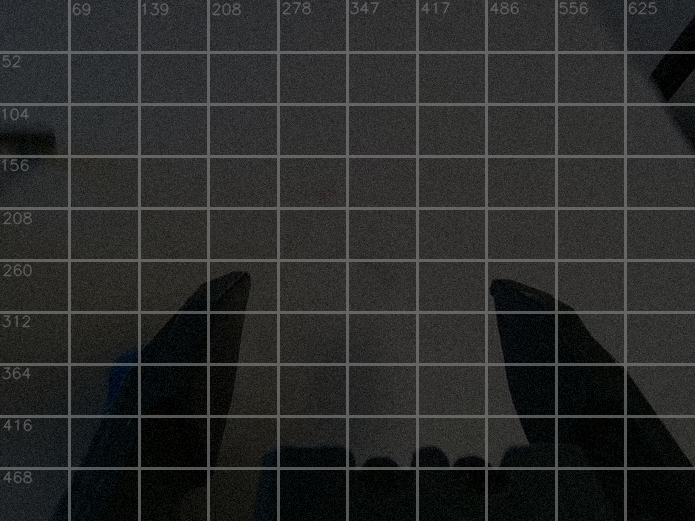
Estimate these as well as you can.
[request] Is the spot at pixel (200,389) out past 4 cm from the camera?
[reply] Yep.
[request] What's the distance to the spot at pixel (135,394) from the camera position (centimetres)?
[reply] About 7.6 cm.
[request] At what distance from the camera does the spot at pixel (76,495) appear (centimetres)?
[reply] About 6.0 cm.
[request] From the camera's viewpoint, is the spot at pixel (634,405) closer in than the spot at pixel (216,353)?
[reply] Yep.
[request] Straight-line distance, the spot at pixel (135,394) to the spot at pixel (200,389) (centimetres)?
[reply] About 1.2 cm.
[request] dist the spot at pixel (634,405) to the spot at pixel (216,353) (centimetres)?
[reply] About 8.1 cm.
